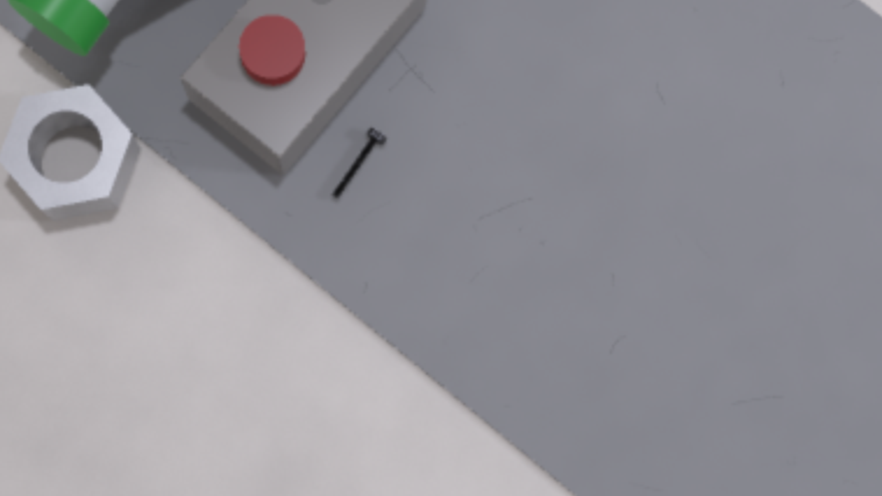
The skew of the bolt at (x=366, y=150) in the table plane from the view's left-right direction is 57°.
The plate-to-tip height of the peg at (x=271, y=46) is 9 millimeters.
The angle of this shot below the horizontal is 80°.
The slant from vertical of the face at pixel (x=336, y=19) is 90°.
